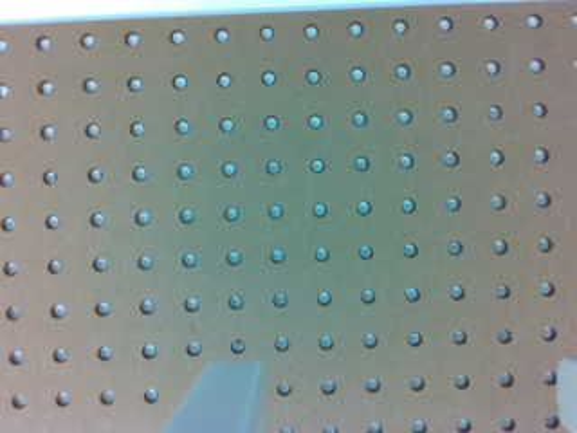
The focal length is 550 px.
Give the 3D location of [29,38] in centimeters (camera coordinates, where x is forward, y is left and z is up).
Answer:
(31.4, 14.6, 9.9)

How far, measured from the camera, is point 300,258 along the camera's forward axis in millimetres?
315

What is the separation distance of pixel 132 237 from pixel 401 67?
0.181m

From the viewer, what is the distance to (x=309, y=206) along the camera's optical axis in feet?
1.033

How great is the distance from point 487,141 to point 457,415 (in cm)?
15.6

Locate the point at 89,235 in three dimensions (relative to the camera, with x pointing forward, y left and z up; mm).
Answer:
(316, 114, -11)

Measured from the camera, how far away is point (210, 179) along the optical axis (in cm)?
31.5

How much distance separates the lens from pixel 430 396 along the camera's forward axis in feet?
1.039

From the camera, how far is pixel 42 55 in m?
0.314

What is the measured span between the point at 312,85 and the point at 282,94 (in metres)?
0.018

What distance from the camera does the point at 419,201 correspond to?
315mm

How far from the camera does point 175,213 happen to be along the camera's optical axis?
12.41 inches

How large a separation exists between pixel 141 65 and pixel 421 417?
0.255 metres

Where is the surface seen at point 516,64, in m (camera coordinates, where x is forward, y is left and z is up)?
(0.313, -0.127, 0.085)

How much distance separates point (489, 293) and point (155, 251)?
0.191 metres

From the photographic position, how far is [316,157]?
1.031 feet

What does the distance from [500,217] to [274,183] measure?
129 mm

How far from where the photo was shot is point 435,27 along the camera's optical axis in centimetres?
31.3
